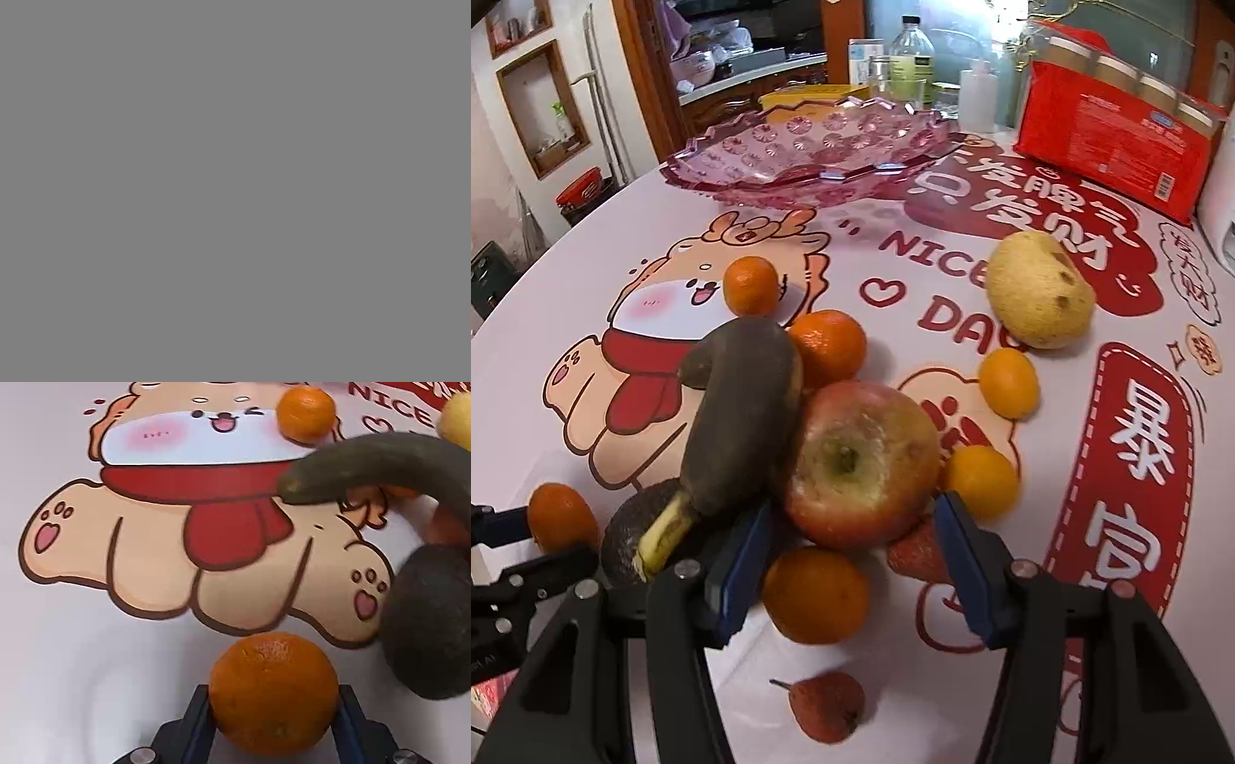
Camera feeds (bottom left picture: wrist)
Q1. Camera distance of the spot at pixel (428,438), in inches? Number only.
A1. 5.5

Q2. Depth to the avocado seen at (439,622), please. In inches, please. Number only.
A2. 4.1

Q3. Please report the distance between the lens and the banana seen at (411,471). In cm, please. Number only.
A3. 14.1

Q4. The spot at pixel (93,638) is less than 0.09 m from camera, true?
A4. No.

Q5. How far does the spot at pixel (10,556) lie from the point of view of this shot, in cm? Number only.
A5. 15.5

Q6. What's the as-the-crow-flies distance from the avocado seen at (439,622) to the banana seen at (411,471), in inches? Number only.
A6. 3.1

